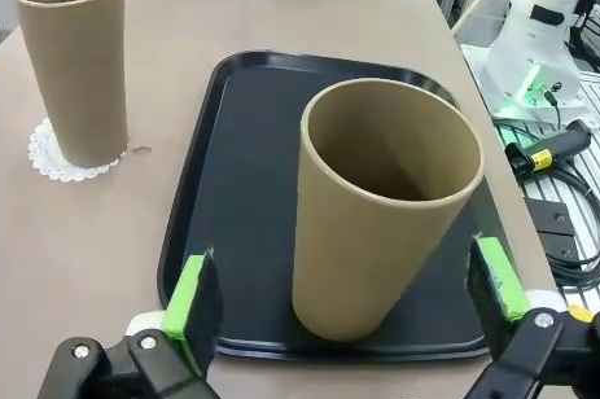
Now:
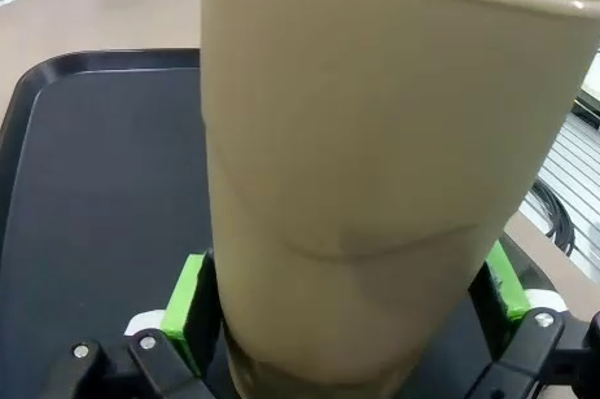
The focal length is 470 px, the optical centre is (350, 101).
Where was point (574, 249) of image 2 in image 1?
out of view
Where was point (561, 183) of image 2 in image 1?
out of view
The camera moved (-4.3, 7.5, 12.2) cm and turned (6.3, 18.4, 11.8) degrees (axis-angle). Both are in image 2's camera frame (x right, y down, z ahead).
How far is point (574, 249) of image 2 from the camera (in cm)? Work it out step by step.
In image 1: out of view, so can't triangulate
Estimated depth: about 47.7 cm
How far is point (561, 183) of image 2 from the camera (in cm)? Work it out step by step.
In image 1: out of view, so can't triangulate
Estimated depth: about 60.0 cm
